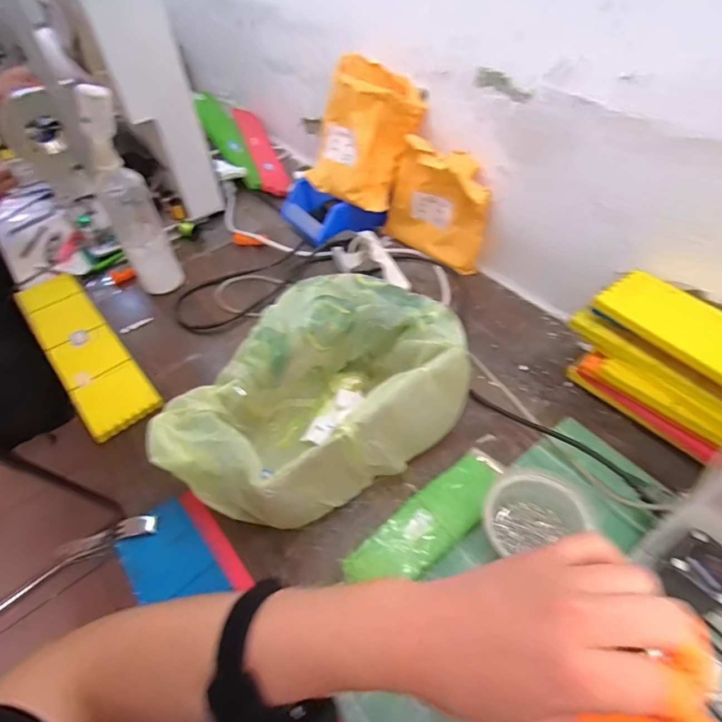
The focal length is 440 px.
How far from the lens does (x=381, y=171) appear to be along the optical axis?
694mm

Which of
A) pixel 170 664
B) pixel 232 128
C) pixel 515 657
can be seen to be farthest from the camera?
pixel 232 128

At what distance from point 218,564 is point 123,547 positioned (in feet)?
0.313

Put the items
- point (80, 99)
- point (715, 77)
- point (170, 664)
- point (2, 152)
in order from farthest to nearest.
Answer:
1. point (2, 152)
2. point (80, 99)
3. point (715, 77)
4. point (170, 664)

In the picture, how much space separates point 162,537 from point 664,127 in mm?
640

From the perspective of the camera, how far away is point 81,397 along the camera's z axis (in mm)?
574

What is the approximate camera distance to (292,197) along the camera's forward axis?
0.808 m

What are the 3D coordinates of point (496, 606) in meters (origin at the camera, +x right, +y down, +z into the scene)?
(0.070, 0.127, 0.227)

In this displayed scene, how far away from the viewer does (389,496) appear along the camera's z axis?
47.5 cm

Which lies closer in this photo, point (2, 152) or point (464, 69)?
point (464, 69)

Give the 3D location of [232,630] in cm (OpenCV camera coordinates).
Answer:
(-7.9, 16.6, 26.9)

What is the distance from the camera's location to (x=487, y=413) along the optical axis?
0.537 meters

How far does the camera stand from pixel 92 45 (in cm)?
66.7

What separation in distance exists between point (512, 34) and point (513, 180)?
163mm

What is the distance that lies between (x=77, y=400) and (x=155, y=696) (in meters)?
0.427

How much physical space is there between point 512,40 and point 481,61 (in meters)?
0.047

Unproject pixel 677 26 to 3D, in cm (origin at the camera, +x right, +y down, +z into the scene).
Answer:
(27.8, -29.5, 38.6)

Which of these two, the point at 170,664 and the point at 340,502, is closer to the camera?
the point at 170,664

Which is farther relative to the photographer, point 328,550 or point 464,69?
point 464,69

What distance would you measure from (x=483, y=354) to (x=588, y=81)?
1.058ft

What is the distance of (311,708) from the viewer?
28.0 cm

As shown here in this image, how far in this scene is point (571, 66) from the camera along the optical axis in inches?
18.43

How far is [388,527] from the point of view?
1.440ft
